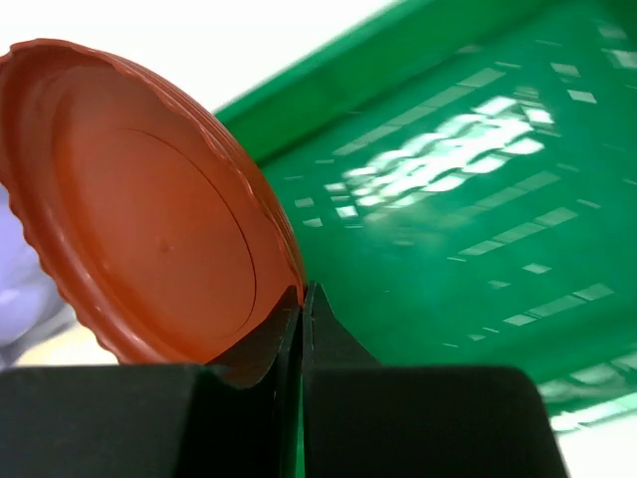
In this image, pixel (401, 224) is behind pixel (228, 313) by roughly 3.7 inches.
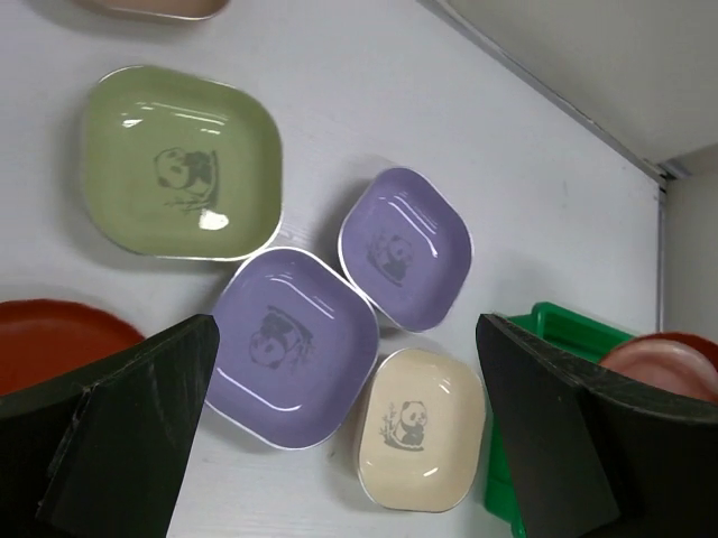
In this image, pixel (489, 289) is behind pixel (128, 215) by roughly 7.6 inches.
